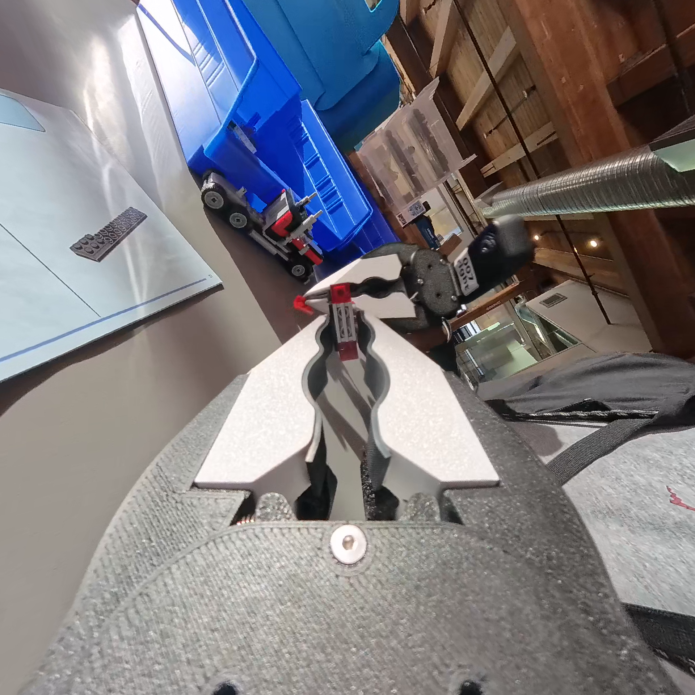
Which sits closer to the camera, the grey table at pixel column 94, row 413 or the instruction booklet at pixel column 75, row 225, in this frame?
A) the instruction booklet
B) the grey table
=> B) the grey table
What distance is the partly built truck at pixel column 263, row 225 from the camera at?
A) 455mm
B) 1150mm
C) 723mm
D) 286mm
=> D) 286mm
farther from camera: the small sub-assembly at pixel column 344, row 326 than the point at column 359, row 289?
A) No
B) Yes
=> A) No
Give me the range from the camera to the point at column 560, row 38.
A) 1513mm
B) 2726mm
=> B) 2726mm
